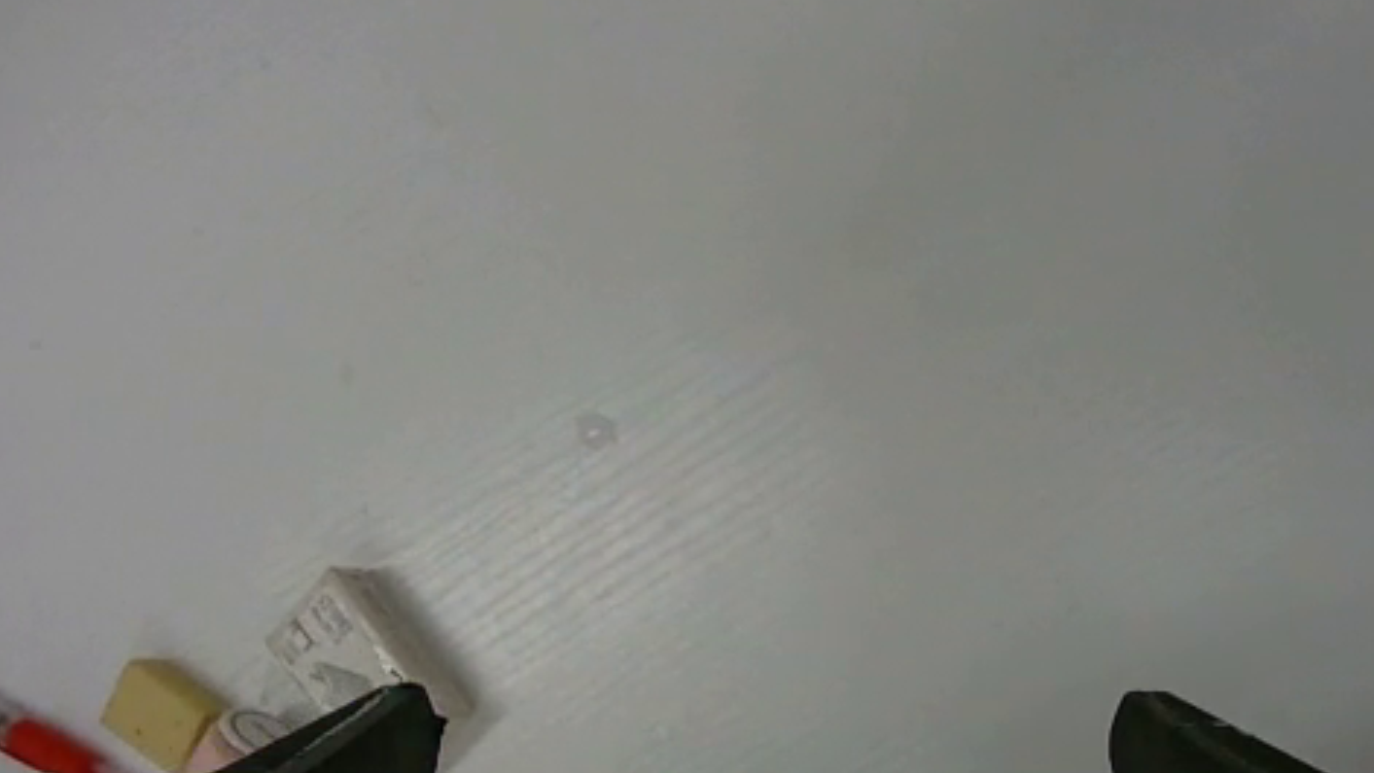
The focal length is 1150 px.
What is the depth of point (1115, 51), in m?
0.28
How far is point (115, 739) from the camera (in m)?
0.34
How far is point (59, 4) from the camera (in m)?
0.36
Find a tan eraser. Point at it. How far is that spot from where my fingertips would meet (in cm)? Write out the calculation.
Where the fingertips would meet: at (766, 716), depth ≈ 14.9 cm
Tan eraser: at (164, 713), depth ≈ 32.7 cm
Ahead = object depth - fingertip depth = 32.7 - 14.9 = 17.8 cm
Right of the fingertips ≈ -17.2 cm
Down from the fingertips ≈ 2.4 cm
Distance = √(ahead² + right² + down²) = √(17.8² + (-17.2)² + 2.4²) = 24.9 cm
